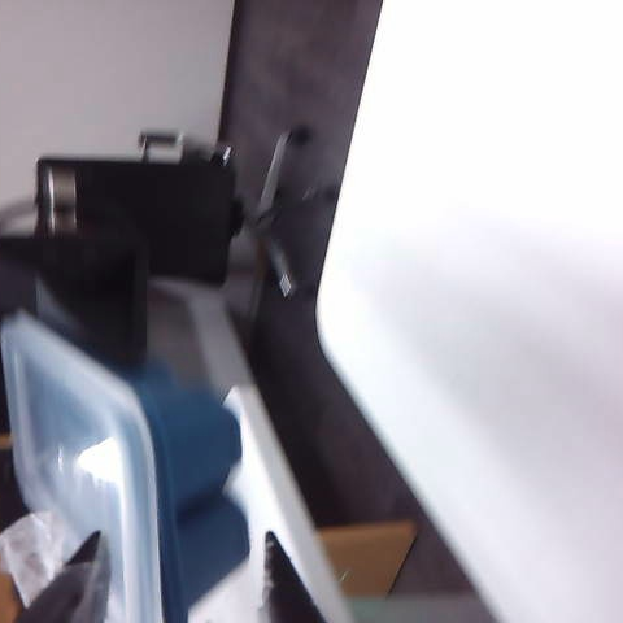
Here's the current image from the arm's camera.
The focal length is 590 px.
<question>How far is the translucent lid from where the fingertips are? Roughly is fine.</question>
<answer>Roughly 0.06 meters.</answer>
